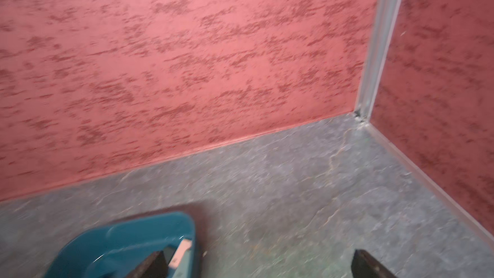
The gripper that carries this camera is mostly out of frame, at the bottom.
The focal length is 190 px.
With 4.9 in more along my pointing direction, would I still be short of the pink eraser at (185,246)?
Yep.

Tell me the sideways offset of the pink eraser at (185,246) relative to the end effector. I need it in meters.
The lateral shift required before the jaws line up with the pink eraser at (185,246) is 0.138 m left.

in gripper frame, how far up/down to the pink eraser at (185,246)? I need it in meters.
For the arm to point straight at the pink eraser at (185,246), its up/down shift in the end effector's frame is 0.213 m down.

